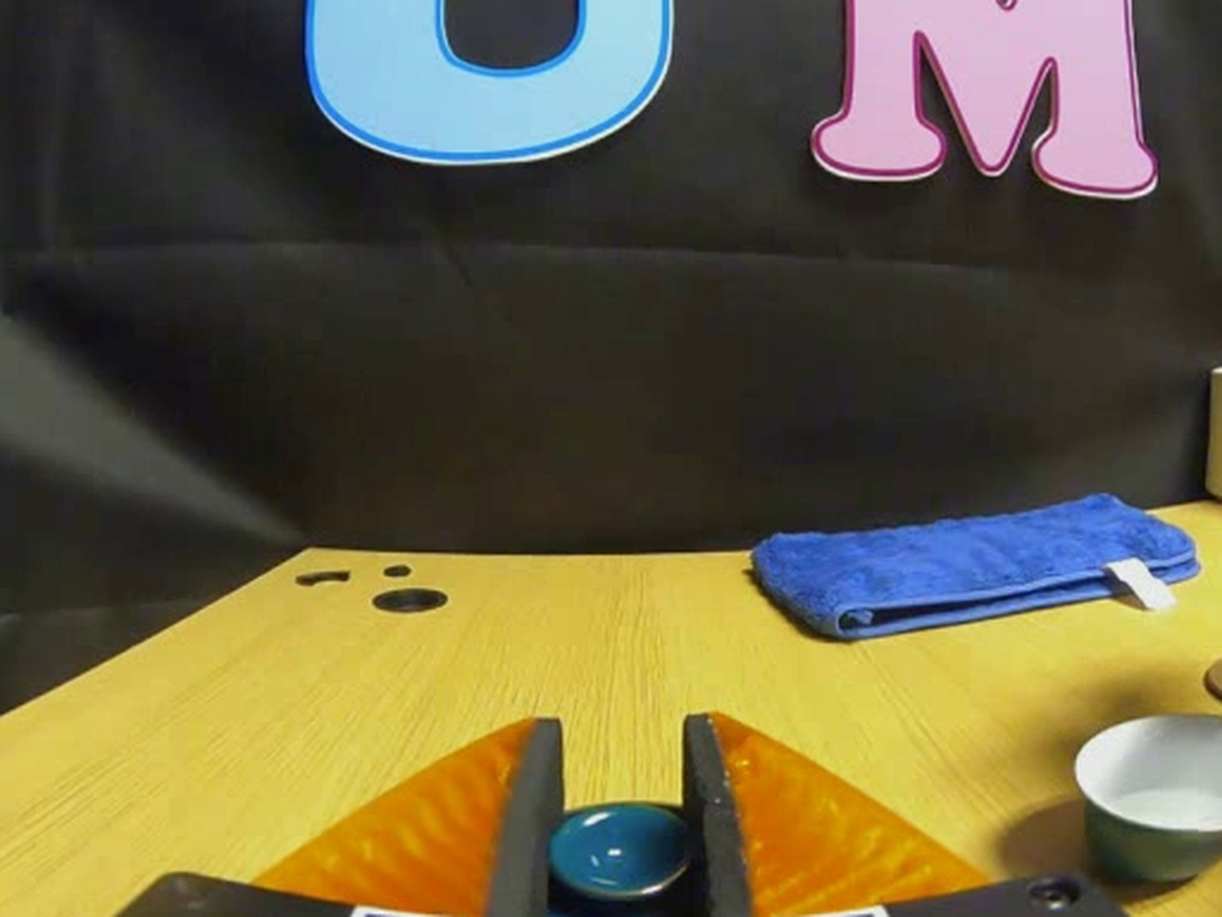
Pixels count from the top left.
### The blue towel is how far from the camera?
478 millimeters

